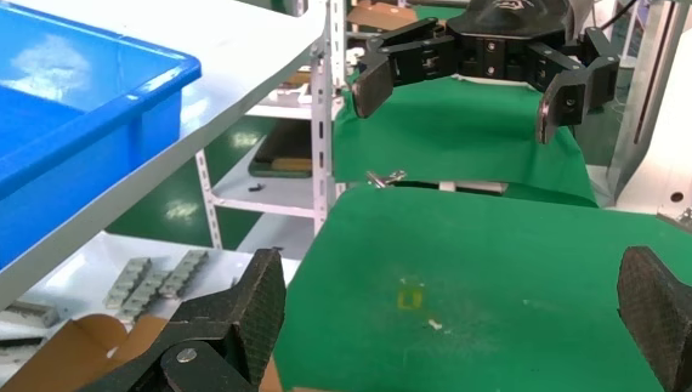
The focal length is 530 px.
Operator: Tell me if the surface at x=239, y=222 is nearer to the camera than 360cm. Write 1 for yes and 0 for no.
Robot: 1
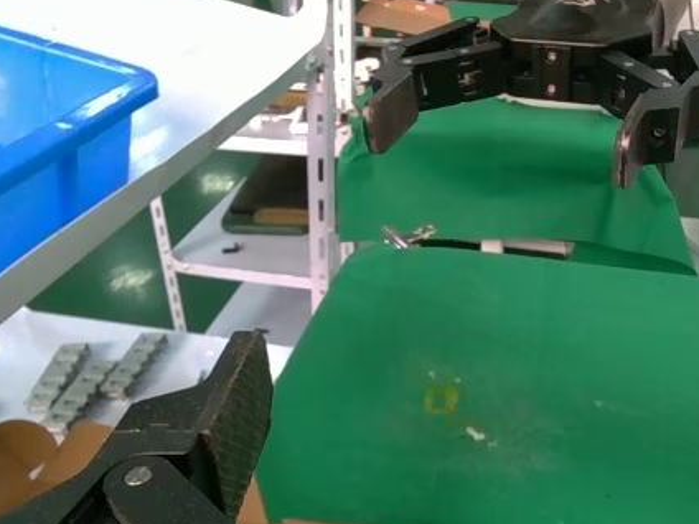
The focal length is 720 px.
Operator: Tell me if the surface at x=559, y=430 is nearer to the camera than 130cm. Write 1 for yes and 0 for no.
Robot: 1
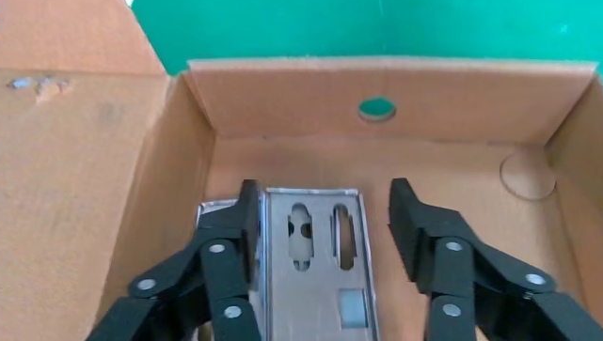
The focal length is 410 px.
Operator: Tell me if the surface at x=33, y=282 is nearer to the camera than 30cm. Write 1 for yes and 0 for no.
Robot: 1
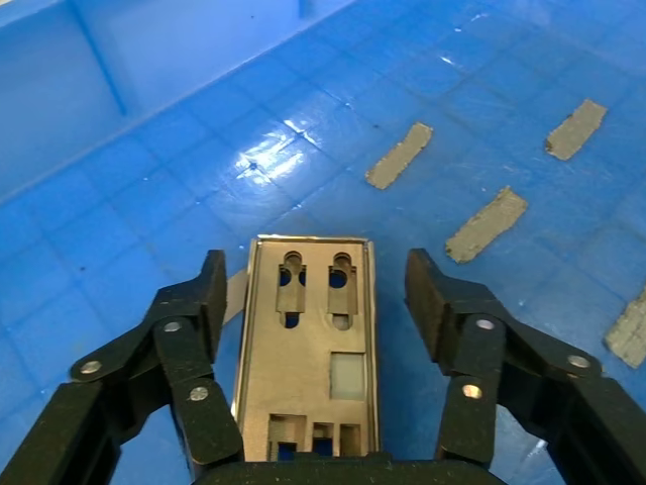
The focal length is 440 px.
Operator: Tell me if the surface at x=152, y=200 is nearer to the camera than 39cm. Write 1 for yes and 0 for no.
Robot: 1
